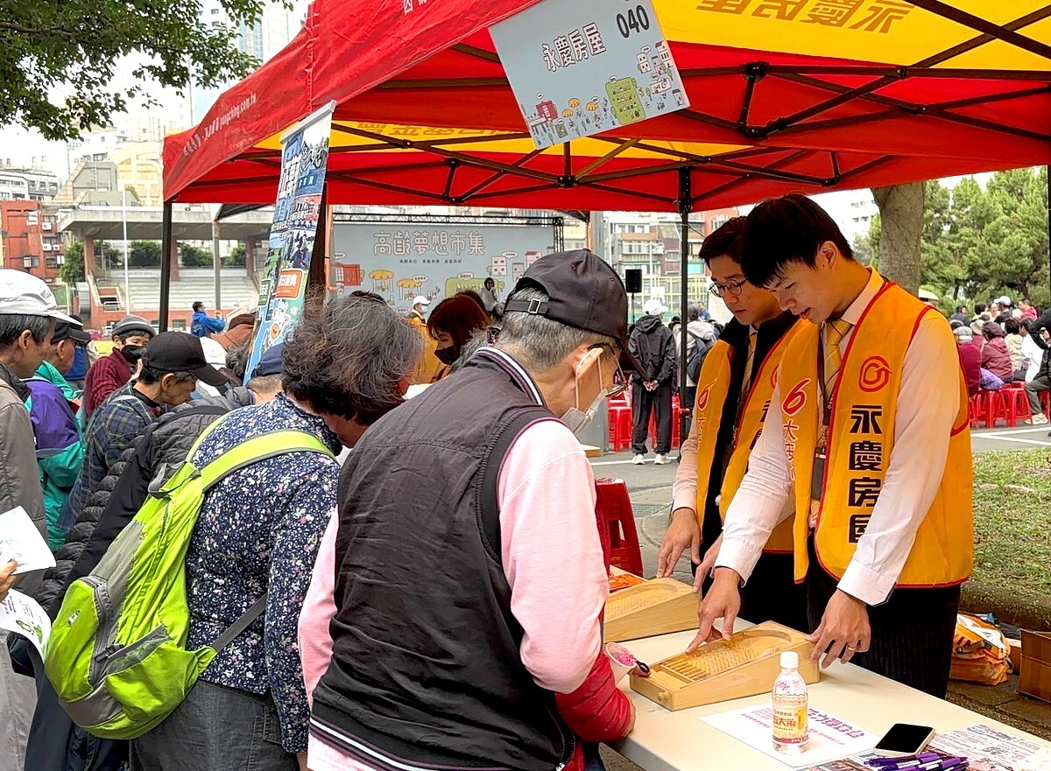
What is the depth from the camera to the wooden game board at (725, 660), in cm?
200.6
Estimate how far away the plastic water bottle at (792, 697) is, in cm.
170.7
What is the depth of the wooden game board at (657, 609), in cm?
243.6
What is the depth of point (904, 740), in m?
1.70
